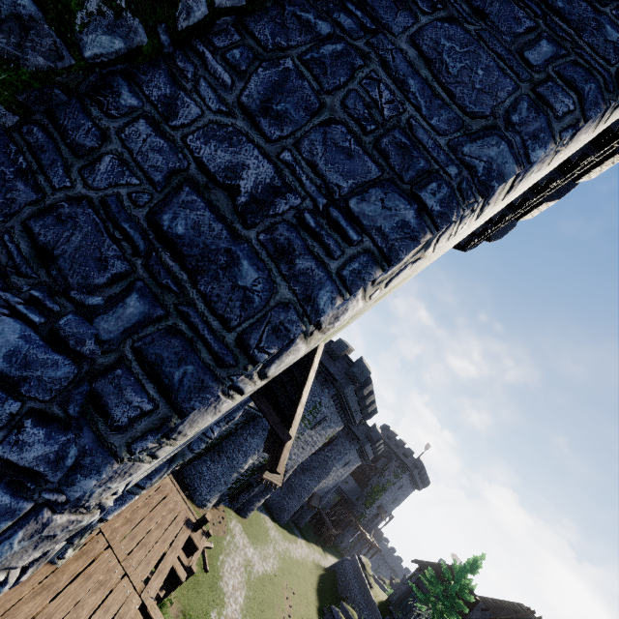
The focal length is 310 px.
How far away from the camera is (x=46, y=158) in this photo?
260cm

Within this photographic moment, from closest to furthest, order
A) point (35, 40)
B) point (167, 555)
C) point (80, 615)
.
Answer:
point (35, 40)
point (80, 615)
point (167, 555)

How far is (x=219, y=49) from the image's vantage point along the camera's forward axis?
300 centimetres

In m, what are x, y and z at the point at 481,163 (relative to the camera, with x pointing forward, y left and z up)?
(2.97, -1.65, 1.40)

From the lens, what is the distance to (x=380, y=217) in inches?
108

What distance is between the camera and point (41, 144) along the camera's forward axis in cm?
262

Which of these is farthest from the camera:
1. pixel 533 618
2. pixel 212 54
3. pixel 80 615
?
pixel 533 618

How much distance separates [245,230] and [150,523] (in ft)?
24.6

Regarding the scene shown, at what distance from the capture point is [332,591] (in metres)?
35.8

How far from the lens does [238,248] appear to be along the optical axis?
2.57 m

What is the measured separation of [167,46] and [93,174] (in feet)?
4.72

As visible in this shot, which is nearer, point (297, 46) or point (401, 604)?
point (297, 46)

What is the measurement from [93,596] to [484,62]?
8729 millimetres

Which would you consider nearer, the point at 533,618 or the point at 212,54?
the point at 212,54

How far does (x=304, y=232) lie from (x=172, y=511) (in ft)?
28.1

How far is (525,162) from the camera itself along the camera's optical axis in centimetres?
314

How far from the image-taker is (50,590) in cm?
421

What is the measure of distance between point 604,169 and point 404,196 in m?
11.2

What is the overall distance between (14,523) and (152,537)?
233 inches

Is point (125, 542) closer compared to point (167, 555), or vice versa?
point (125, 542)

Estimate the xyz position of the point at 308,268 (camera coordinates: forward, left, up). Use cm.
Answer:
(258, 1, 34)

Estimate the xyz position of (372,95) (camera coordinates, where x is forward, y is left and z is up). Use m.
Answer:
(3.04, -0.62, 2.10)

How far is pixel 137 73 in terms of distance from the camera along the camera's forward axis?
2.86 meters
